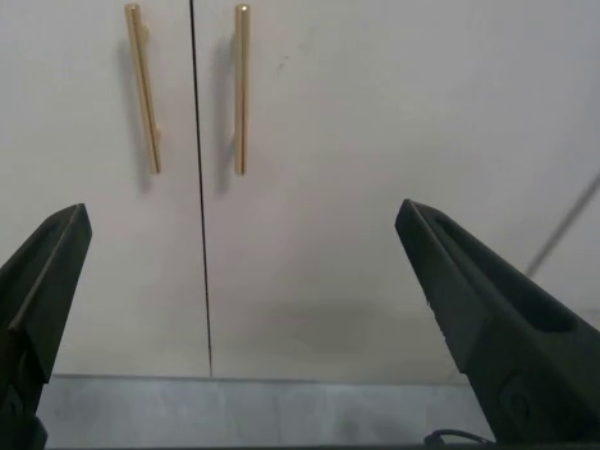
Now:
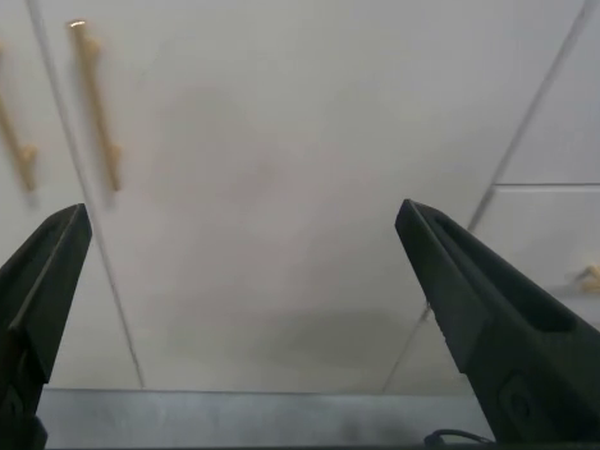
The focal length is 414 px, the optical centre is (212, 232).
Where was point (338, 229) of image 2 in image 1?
hidden
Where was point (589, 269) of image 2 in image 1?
out of view
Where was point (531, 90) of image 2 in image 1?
out of view
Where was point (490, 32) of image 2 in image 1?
out of view
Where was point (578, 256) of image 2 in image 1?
out of view
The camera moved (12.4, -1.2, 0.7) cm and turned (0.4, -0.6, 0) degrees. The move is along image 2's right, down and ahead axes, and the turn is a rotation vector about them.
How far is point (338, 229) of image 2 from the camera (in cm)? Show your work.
In image 1: hidden, so can't triangulate
Estimated depth: about 39.7 cm
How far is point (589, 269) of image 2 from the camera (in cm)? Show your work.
In image 1: out of view, so can't triangulate
Estimated depth: about 43.2 cm
